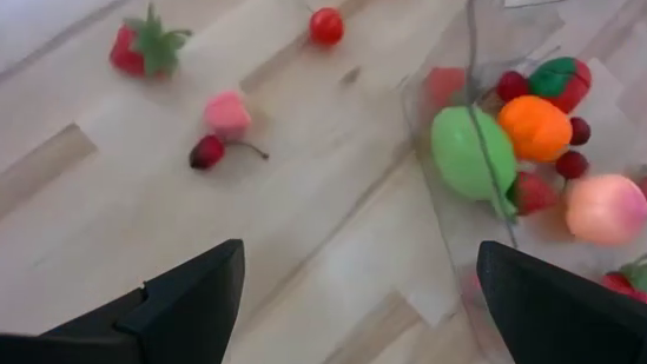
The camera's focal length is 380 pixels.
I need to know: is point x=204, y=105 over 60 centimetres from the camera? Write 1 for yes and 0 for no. 0
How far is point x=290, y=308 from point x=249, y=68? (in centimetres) 16.8 centimetres.
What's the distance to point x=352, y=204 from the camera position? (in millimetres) 272 millimetres.
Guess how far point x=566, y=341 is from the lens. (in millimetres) 72 millimetres.
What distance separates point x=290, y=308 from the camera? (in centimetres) 25.0 centimetres.
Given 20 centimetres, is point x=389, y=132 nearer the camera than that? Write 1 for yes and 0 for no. 0
